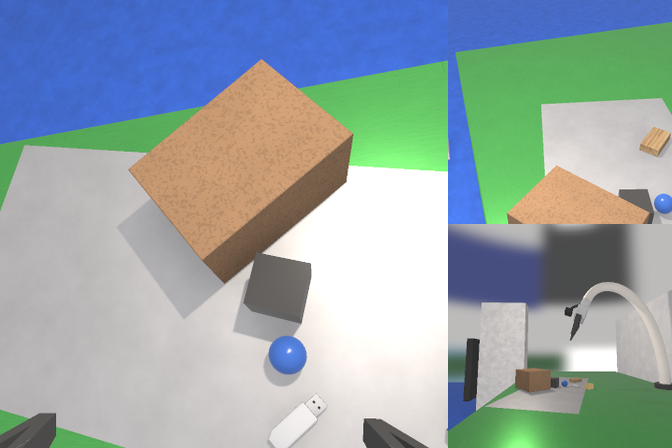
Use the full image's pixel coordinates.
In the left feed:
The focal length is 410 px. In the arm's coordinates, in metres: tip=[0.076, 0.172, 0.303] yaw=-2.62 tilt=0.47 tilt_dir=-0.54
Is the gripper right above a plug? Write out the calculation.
Plug: at (297, 422)
Where the gripper would land: (279, 394)
Gap right in the image ≈ 0.012 m
Gap up in the image ≈ -0.019 m
Image right, in the arm's axes = (cos(yaw), sin(yaw)) = (cos(-2.62), sin(-2.62)) = (-0.867, -0.498)
Image up, in the arm's axes = (-sin(yaw), cos(yaw)) = (0.498, -0.867)
Move = gap right × image right + gap up × image up = 0.012 × (-0.867, -0.498) + (-0.019) × (0.498, -0.867) = (-0.020, 0.010) m
Target = tip + move = (0.076, 0.172) + (-0.020, 0.010) = (0.056, 0.182) m
Distance to move = √((-0.020)² + 0.010²) = 0.022 m
Lined up (within 0.02 m)? 0.022 ≥ 0.02, so no
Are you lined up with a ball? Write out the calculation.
Ball: at (288, 355)
Where the gripper would land: (279, 394)
Gap right in the image ≈ 0.010 m
Gap up in the image ≈ 0.029 m
Image right, in the arm's axes = (cos(yaw), sin(yaw)) = (cos(-2.62), sin(-2.62)) = (-0.867, -0.498)
Image up, in the arm's axes = (-sin(yaw), cos(yaw)) = (0.498, -0.867)
Move = gap right × image right + gap up × image up = 0.010 × (-0.867, -0.498) + 0.029 × (0.498, -0.867) = (0.006, -0.030) m
Target = tip + move = (0.076, 0.172) + (0.006, -0.030) = (0.082, 0.142) m
Distance to move = √(0.006² + (-0.030)²) = 0.031 m
Lined up (within 0.02 m)? 0.031 ≥ 0.02, so no
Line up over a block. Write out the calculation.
Block: at (278, 288)
Where the gripper would land: (279, 394)
Gap right in the image ≈ 0.007 m
Gap up in the image ≈ 0.076 m
Image right, in the arm's axes = (cos(yaw), sin(yaw)) = (cos(-2.62), sin(-2.62)) = (-0.867, -0.498)
Image up, in the arm's axes = (-sin(yaw), cos(yaw)) = (0.498, -0.867)
Move = gap right × image right + gap up × image up = 0.007 × (-0.867, -0.498) + 0.076 × (0.498, -0.867) = (0.032, -0.069) m
Target = tip + move = (0.076, 0.172) + (0.032, -0.069) = (0.108, 0.103) m
Distance to move = √(0.032² + (-0.069)²) = 0.076 m
Lined up already (within 0.02 m)? 0.076 ≥ 0.02, so no
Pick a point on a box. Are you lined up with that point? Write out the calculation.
Box: at (246, 169)
Where the gripper would land: (279, 394)
Gap right in the image ≈ -0.011 m
Gap up in the image ≈ 0.158 m
Image right, in the arm's axes = (cos(yaw), sin(yaw)) = (cos(-2.62), sin(-2.62)) = (-0.867, -0.498)
Image up, in the arm's axes = (-sin(yaw), cos(yaw)) = (0.498, -0.867)
Move = gap right × image right + gap up × image up = -0.011 × (-0.867, -0.498) + 0.158 × (0.498, -0.867) = (0.088, -0.132) m
Target = tip + move = (0.076, 0.172) + (0.088, -0.132) = (0.164, 0.040) m
Distance to move = √(0.088² + (-0.132)²) = 0.159 m
Lined up (within 0.02 m)? 0.159 ≥ 0.02, so no
